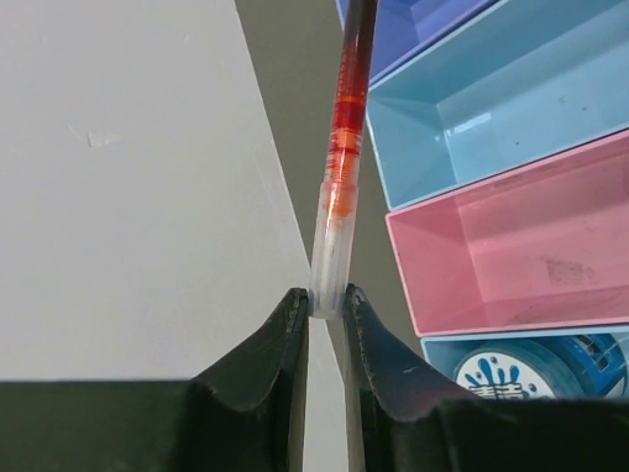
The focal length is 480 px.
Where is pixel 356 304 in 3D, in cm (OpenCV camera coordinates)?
(1.1, 1.8, 12.7)

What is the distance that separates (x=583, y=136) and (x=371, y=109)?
4.57 inches

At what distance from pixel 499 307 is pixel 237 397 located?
0.850 ft

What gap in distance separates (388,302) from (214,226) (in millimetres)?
169

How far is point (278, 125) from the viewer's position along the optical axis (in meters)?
0.48

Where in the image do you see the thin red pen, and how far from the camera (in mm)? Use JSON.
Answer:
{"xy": [347, 103], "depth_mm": 141}

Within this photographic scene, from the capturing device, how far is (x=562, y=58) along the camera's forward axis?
257 mm

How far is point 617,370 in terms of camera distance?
9.62 inches

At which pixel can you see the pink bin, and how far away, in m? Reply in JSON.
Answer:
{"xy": [576, 239], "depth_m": 0.265}

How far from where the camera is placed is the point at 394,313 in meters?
0.39

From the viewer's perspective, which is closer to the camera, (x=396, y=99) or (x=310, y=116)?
(x=396, y=99)

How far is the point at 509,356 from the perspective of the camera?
227 mm

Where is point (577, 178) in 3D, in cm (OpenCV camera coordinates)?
(14.4, -3.1, 25.9)

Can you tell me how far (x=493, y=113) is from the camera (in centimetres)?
29.2

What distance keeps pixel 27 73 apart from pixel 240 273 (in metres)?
0.23

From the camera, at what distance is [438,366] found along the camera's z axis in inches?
10.61

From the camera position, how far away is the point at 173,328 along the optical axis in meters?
0.39

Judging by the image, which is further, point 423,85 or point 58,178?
point 58,178

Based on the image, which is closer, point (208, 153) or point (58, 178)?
point (58, 178)
